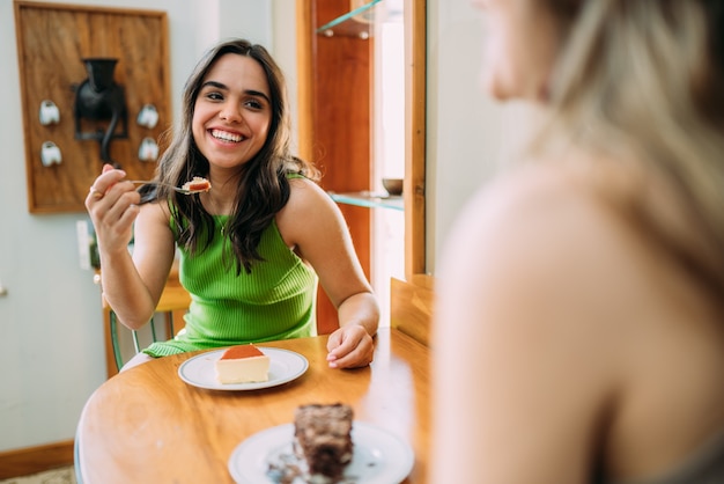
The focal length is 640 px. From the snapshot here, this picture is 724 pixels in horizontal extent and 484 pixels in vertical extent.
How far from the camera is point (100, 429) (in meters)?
1.02

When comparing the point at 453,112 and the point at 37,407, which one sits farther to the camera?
the point at 37,407

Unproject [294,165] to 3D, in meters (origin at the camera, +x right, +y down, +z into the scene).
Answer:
(-0.21, -0.24, 1.96)

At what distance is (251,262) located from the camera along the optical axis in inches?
67.6

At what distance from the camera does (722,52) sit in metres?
0.42

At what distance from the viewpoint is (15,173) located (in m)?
2.73

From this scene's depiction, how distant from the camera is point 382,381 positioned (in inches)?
47.7

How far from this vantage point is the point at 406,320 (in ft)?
5.07

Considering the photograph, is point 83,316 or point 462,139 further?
point 83,316

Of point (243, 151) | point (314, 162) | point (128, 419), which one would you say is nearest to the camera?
point (128, 419)

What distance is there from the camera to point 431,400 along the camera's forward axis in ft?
3.64

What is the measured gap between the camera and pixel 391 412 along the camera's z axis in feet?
3.51

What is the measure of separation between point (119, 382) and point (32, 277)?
188 cm

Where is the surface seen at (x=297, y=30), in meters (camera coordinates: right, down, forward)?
(-0.23, -0.77, 2.32)

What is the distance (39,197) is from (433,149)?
2.00m

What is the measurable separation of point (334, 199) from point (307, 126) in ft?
1.00

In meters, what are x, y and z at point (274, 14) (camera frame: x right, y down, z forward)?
(-0.39, -1.02, 2.86)

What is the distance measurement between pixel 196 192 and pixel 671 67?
60.1 inches

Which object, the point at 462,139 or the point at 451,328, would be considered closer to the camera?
the point at 451,328

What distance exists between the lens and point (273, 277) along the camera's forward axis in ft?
5.74

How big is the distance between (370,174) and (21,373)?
182cm

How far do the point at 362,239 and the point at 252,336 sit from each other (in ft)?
2.37

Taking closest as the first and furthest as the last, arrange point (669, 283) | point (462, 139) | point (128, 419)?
1. point (669, 283)
2. point (128, 419)
3. point (462, 139)
